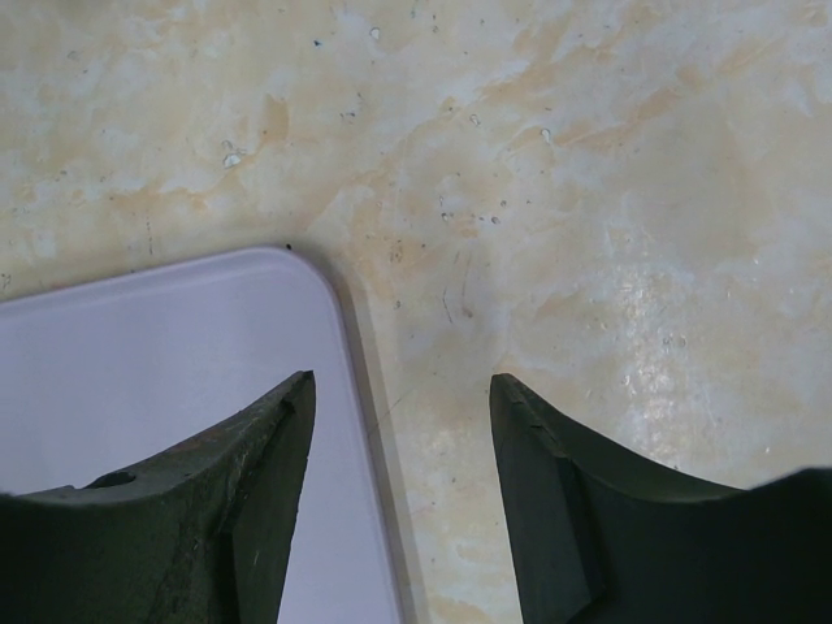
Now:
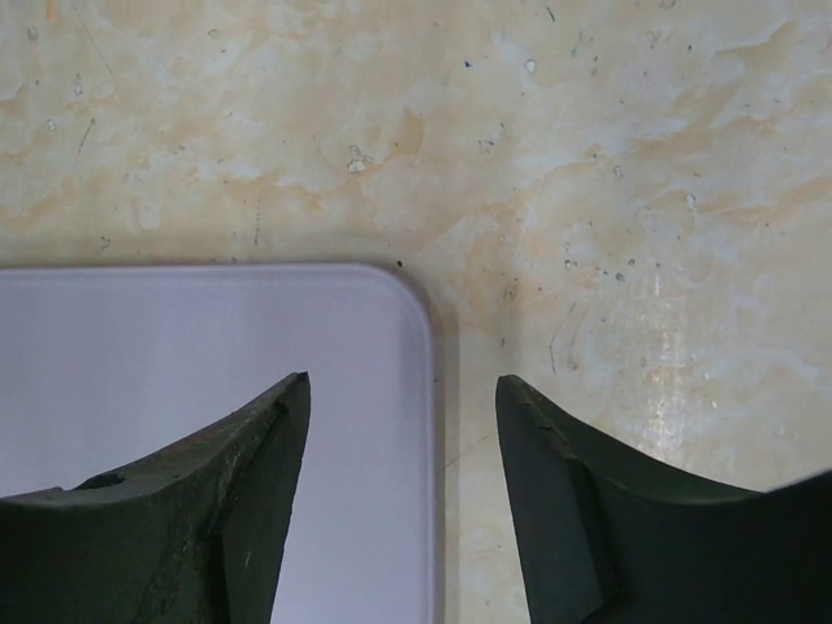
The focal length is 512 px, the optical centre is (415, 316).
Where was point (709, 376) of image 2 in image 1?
[595, 299]
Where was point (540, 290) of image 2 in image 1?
[423, 247]
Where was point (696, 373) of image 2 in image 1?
[583, 299]
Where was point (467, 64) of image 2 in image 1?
[316, 43]
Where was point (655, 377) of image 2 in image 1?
[546, 310]
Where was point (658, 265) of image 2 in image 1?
[528, 202]
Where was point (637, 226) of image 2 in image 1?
[502, 169]
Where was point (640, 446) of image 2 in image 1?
[545, 379]
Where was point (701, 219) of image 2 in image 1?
[559, 150]
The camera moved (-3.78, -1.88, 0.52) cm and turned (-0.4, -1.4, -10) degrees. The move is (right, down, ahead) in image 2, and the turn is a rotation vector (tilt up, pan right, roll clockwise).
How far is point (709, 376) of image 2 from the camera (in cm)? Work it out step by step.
In image 1: (595, 299)
Lens distortion: small
With the camera's turn undone = (595, 299) rotated by (0.4, 1.4, 10) degrees = (610, 328)
Shift in x = 610 - 709 = -99 px
Pixels from centre = 610 - 415 = 195 px
Depth = (focal length * move right - pixels from centre * move ahead) / shift = (512 * (-3.78) - 195 * 0.52) / (-99) = (-1935.36 - 101.4) / (-99) = -2036.76 / (-99) = 20.6 cm
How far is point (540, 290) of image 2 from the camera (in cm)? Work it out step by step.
In image 1: (423, 247)
Lens distortion: small
With the camera's turn undone = (423, 247) rotated by (0.4, 1.4, 10) degrees = (448, 247)
Shift in x = 448 - 540 = -92 px
Pixels from centre = 448 - 415 = 33 px
Depth = (focal length * move right - pixels from centre * move ahead) / shift = (512 * (-3.78) - 33 * 0.52) / (-92) = (-1935.36 - 17.16) / (-92) = -1952.52 / (-92) = 21.2 cm
